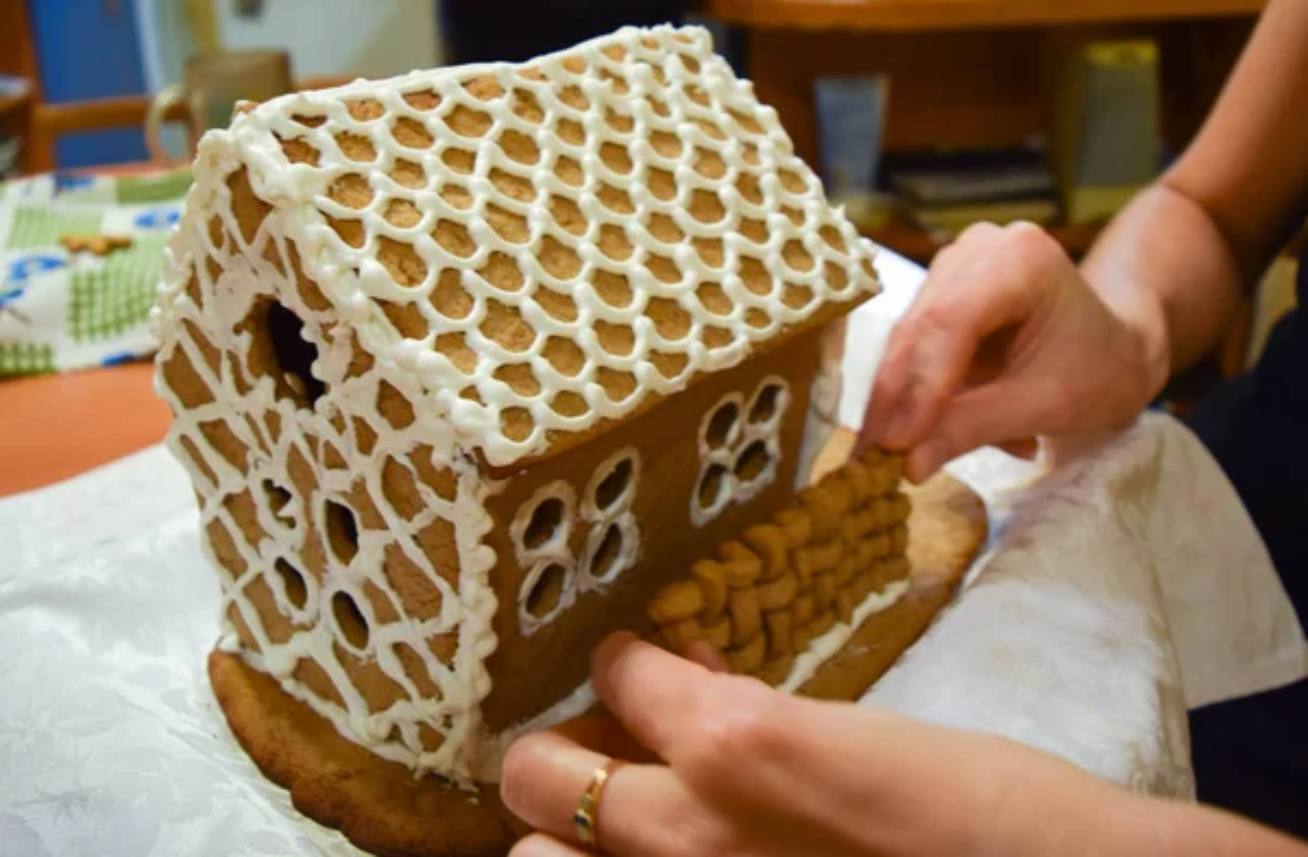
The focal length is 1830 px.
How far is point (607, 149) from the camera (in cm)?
50.6
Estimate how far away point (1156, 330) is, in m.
0.608
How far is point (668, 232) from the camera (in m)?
0.503
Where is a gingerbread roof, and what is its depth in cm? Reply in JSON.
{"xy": [554, 230], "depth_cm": 47.5}
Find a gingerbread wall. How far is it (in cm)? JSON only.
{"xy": [652, 517], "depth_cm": 51.7}
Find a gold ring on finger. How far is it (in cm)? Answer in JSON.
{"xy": [594, 805], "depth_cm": 42.5}
